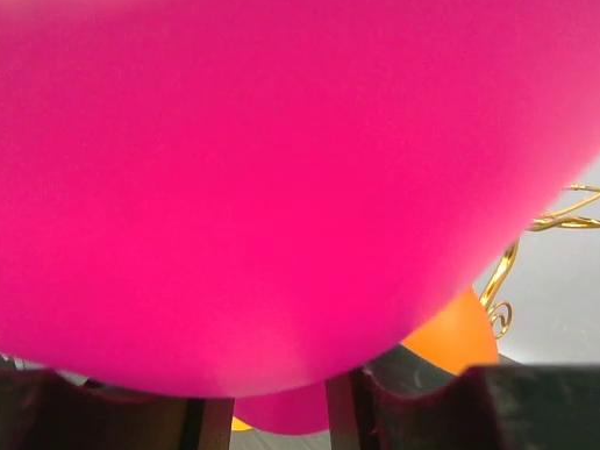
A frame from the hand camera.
what is distance between the spot at pixel x=337, y=418 and the spot at pixel x=530, y=326
Use cm.
78.8 cm

Say the depth of the spot at pixel x=530, y=326. Use cm.
77.6 cm

distance camera the spot at pixel x=111, y=443
Use cm.
4.9 cm

